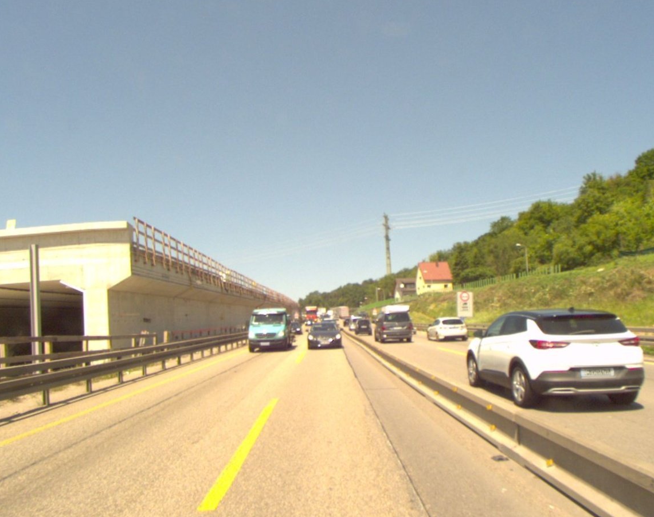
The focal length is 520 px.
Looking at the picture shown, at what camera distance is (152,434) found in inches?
304

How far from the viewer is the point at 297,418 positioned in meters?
8.57

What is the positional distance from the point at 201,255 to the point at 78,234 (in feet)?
41.1

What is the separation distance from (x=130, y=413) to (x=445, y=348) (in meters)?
17.6

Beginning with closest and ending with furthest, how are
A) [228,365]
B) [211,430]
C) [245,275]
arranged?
[211,430]
[228,365]
[245,275]

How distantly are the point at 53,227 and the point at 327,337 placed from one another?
1408cm

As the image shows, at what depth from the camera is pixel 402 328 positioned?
96.9ft

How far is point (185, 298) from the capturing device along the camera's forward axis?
35.6 metres

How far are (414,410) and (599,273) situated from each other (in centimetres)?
5226

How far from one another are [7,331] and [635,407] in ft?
156

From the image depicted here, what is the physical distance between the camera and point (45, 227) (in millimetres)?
23475

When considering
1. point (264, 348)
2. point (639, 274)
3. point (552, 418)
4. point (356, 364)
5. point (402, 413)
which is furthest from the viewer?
point (639, 274)

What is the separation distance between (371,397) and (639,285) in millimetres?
43247

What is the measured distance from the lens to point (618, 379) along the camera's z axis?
20.2ft

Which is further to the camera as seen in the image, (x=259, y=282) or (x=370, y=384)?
(x=259, y=282)

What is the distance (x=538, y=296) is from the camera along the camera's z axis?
190 ft

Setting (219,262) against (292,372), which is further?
(219,262)

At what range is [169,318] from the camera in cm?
3175

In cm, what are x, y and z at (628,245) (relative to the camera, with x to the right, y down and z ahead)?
(4390, -164, 7747)

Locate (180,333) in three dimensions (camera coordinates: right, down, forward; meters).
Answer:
(-8.22, 4.24, 28.65)

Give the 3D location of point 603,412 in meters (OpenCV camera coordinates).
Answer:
(3.34, 1.87, 6.16)

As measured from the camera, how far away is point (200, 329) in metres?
39.3

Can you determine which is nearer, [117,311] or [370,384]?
[370,384]
